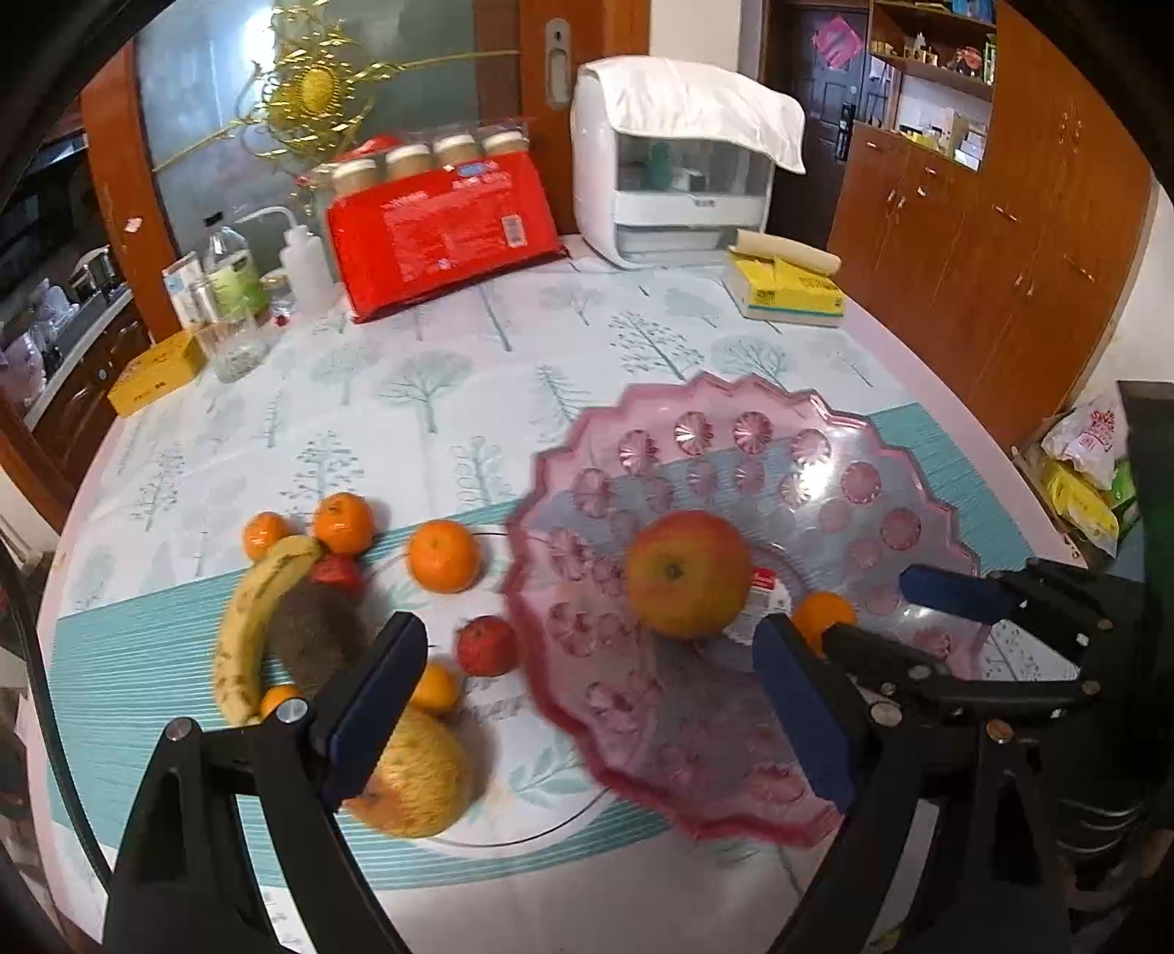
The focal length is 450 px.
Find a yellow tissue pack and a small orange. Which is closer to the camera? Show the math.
Yellow tissue pack: at (772, 289), depth ≈ 43.9 cm
Small orange: at (442, 551), depth ≈ 24.7 cm
Compare the depths: 24.7 < 43.9
Closer: small orange
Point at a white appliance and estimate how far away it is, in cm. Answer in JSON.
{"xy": [679, 147], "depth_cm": 42.1}
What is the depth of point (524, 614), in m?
0.192
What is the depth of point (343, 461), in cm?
33.5
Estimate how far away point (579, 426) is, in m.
0.258
